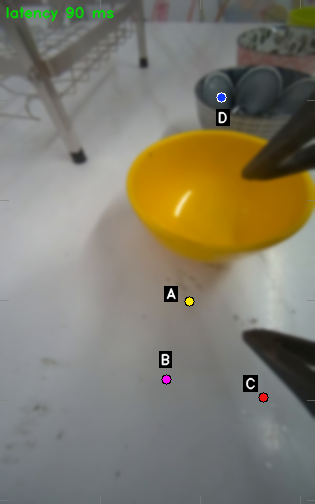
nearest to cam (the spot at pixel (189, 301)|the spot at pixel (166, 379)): the spot at pixel (166, 379)
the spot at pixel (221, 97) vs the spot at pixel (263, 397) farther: the spot at pixel (221, 97)
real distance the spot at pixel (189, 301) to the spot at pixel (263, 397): 70 mm
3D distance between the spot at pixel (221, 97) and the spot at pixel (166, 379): 294 mm
